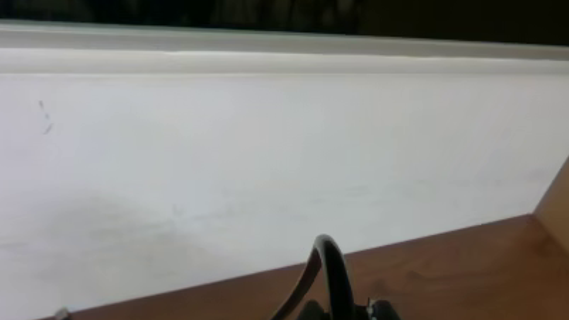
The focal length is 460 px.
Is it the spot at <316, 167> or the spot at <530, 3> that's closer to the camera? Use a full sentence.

Of the spot at <316, 167> and the spot at <530, 3>, the lower depth value goes to the spot at <316, 167>.

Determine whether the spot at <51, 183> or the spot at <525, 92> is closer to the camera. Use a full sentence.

Of the spot at <51, 183> and the spot at <525, 92>, the lower depth value goes to the spot at <51, 183>.

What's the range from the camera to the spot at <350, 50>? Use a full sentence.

The camera's distance to the spot at <350, 50> comes out to 54.7 cm.

